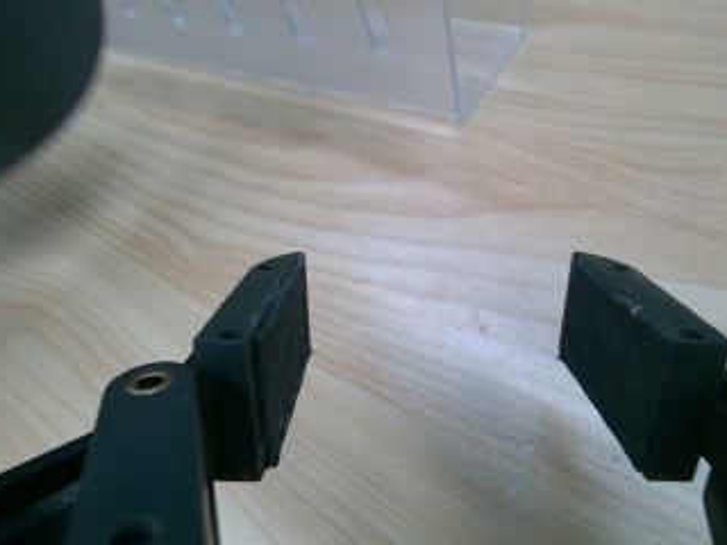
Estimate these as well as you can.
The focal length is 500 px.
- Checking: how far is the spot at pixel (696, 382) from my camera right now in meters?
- It's about 0.068 meters away.
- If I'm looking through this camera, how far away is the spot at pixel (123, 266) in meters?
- I'd say 0.197 meters.
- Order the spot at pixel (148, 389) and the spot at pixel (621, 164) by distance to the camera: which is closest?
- The spot at pixel (148, 389), by the look of it.
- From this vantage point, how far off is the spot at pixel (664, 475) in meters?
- 0.074 meters from the camera.
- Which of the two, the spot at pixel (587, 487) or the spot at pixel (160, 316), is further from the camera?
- My answer is the spot at pixel (160, 316).
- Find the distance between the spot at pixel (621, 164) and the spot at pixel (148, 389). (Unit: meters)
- Somewhere around 0.157 meters.
